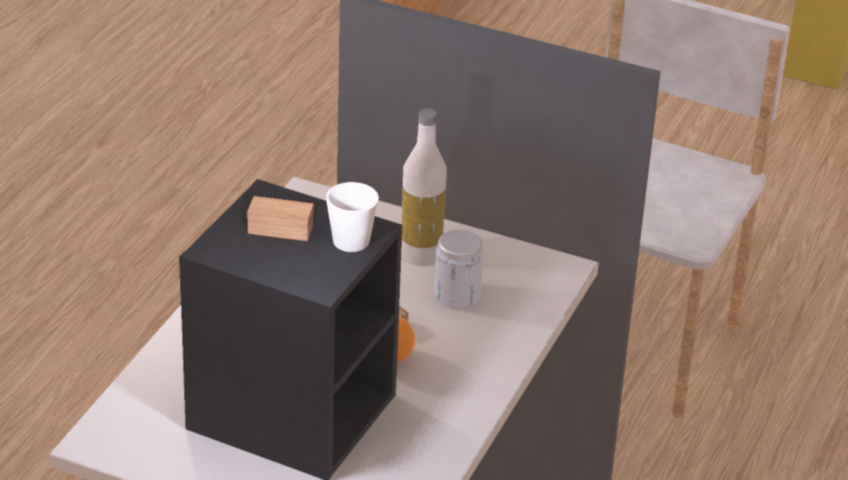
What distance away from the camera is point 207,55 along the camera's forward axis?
6.198 meters

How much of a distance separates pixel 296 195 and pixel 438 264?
402mm

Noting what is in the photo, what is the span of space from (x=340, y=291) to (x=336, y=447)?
33.3cm

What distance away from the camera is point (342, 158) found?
425.1 cm

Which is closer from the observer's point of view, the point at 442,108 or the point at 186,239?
the point at 442,108

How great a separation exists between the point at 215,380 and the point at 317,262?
0.892 feet

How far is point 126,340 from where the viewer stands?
5117 mm

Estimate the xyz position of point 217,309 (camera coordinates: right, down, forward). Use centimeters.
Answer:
(-31.6, 10.6, 325.6)

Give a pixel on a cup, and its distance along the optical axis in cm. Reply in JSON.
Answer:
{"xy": [351, 215], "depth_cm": 320.7}

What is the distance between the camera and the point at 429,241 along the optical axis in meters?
3.790

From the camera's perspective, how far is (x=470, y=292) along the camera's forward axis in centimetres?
370.2

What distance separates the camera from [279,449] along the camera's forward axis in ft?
11.026

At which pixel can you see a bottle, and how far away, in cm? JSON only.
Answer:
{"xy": [423, 196], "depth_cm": 373.0}

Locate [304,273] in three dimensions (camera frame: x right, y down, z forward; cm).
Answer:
(-18.0, 5.1, 321.1)

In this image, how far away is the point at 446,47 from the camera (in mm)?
4003

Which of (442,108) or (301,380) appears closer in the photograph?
(301,380)

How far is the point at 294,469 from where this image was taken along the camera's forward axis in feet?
11.054

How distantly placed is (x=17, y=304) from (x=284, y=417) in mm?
2055
